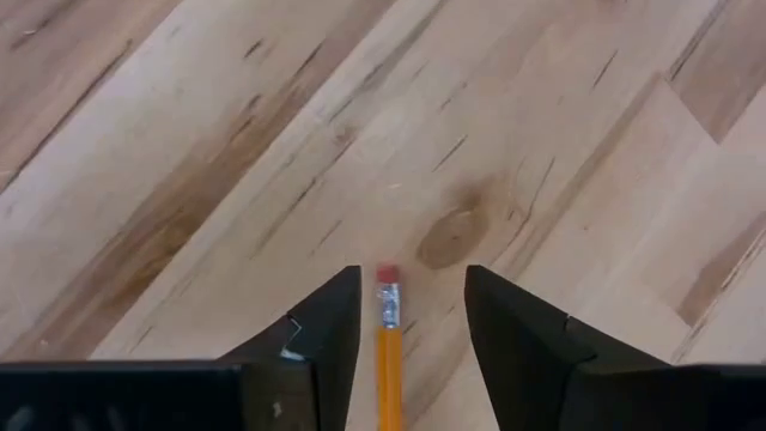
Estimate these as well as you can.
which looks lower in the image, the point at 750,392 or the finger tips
the point at 750,392
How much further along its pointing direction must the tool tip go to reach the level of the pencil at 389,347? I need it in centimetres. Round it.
1
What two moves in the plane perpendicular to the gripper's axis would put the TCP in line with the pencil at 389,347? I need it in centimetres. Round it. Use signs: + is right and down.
[-1, 3]
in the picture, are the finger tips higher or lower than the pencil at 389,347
higher
